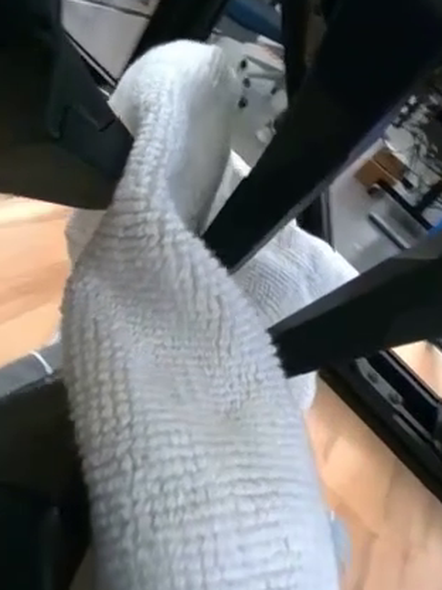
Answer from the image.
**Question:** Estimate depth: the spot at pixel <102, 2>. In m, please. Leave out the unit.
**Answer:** 2.333

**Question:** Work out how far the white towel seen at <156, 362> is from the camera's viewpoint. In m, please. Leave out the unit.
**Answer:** 0.075

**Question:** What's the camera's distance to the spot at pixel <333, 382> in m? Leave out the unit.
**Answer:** 0.331

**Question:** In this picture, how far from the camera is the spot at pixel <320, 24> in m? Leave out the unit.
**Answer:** 0.078

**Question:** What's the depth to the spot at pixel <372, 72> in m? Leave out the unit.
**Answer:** 0.076

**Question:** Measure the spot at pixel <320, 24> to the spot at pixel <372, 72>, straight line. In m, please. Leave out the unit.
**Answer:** 0.014

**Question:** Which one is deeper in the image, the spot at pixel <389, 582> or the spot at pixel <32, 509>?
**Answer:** spot at pixel <389, 582>

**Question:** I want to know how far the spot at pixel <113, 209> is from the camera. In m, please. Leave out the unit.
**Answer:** 0.079

